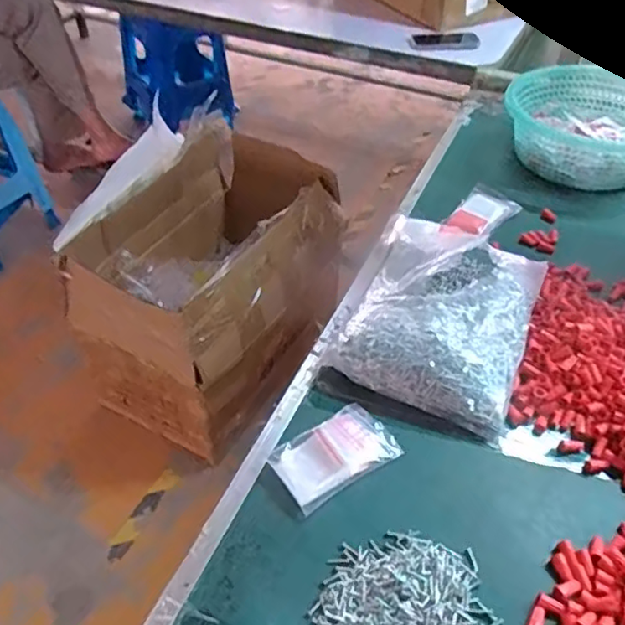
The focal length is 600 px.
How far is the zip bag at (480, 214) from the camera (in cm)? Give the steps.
Opposite edges: (440, 231), (521, 208)
Real size parallel to the image plane ≈ 12.3 cm
Size in the image = √((521 - 440)² + (231 - 208)²) = 84 px
Depth = focal length × real size / size in the image = 600 × 12.3 / 84 = 87.9 cm
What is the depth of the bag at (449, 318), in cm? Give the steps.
Opposite edges: (328, 352), (503, 429)
Real size parallel to the image plane ≈ 22.8 cm
Size in the image = √((503 - 328)² + (429 - 352)²) = 191 px
Depth = focal length × real size / size in the image = 600 × 22.8 / 191 = 71.6 cm
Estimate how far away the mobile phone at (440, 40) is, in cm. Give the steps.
Opposite edges: (408, 41), (479, 41)
Real size parallel to the image plane ≈ 16.3 cm
Size in the image = 479 - 408 = 71 px
Depth = focal length × real size / size in the image = 600 × 16.3 / 71 = 137.7 cm
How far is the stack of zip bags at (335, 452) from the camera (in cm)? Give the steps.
Opposite edges: (285, 488), (383, 425)
Real size parallel to the image plane ≈ 11.5 cm
Size in the image = √((383 - 285)² + (488 - 425)²) = 117 px
Depth = focal length × real size / size in the image = 600 × 11.5 / 117 = 59.0 cm
